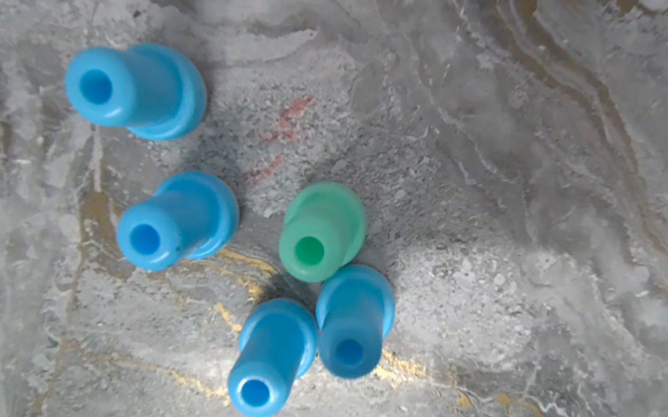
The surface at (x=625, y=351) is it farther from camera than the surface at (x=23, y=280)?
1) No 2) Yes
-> 1) No
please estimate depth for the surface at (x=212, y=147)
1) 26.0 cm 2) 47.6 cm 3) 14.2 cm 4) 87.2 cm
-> 3) 14.2 cm
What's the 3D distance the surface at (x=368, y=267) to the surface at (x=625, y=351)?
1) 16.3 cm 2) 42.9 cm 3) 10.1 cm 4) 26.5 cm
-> 3) 10.1 cm
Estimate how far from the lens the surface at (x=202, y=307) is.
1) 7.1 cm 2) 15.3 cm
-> 2) 15.3 cm
